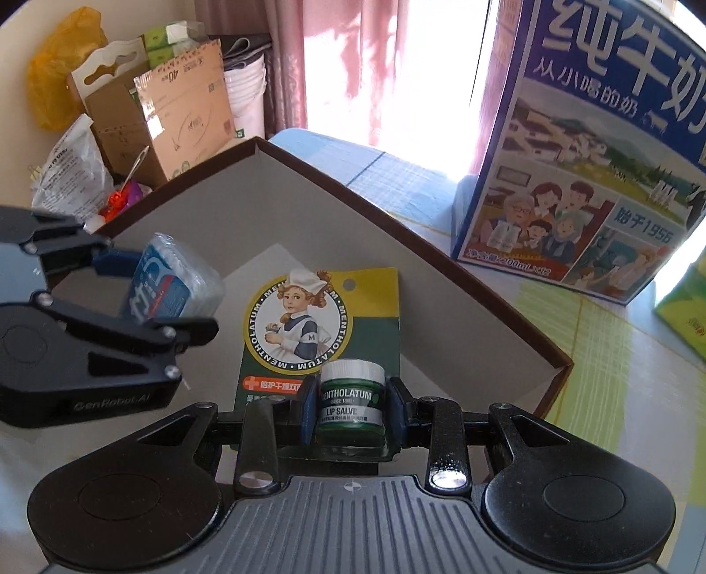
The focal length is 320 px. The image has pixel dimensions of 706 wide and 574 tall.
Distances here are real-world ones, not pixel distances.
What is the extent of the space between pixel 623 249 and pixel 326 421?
0.293m

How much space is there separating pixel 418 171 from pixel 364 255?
248 millimetres

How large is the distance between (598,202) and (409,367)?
0.205m

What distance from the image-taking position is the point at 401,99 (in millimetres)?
1066

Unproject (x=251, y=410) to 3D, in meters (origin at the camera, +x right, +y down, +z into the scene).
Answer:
(-0.028, 0.029, 0.086)

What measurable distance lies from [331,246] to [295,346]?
8.8 cm

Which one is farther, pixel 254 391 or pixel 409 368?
pixel 409 368

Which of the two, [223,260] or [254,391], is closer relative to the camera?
[254,391]

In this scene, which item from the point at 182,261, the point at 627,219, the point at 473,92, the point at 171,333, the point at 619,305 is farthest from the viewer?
the point at 473,92

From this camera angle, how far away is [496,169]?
21.1cm

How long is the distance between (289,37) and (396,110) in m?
0.526

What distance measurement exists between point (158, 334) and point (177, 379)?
25mm

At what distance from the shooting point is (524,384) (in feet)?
0.498

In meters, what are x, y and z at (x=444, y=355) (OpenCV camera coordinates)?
(0.057, 0.031, 0.200)

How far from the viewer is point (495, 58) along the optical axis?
180 millimetres

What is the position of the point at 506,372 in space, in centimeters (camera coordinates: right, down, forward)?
(8.2, 3.6, 16.0)

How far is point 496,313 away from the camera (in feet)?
0.480

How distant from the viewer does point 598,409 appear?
22.3 centimetres

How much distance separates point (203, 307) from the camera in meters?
0.169

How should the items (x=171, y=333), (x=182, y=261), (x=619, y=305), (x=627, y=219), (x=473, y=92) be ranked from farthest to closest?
(x=473, y=92) > (x=619, y=305) > (x=627, y=219) > (x=182, y=261) > (x=171, y=333)

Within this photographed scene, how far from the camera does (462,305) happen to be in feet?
0.530

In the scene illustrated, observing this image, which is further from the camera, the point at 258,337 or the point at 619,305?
the point at 619,305

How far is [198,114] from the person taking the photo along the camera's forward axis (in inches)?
33.28
